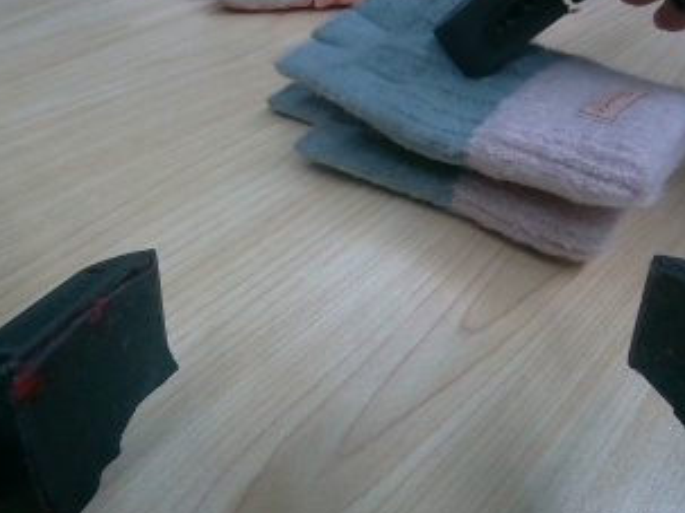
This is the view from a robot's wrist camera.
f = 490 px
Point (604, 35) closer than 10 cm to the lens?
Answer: no
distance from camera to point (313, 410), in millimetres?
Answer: 129 mm
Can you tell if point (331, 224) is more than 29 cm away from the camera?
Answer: no
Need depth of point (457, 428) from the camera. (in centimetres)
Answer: 12.5 cm
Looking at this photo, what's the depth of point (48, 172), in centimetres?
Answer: 20.4 cm
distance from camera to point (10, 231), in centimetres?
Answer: 18.0 cm
